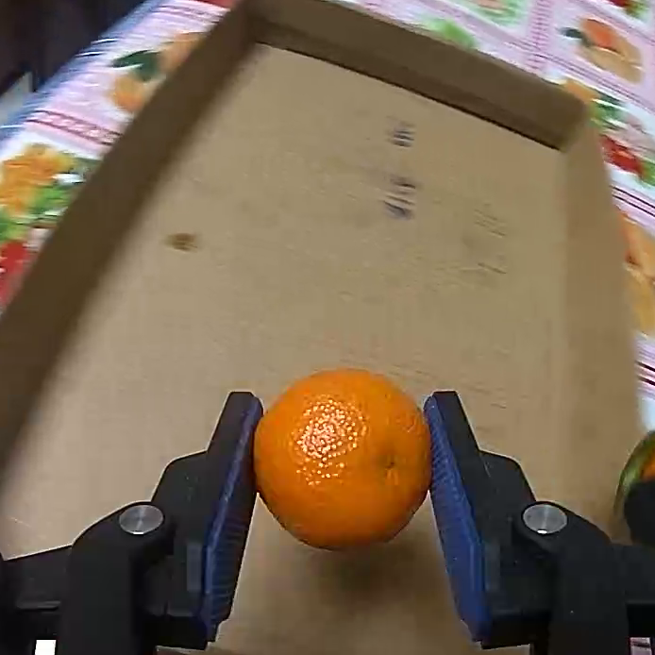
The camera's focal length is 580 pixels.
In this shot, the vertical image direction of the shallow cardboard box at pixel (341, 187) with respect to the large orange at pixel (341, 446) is up.
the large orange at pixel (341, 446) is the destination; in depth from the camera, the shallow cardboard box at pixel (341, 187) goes closer
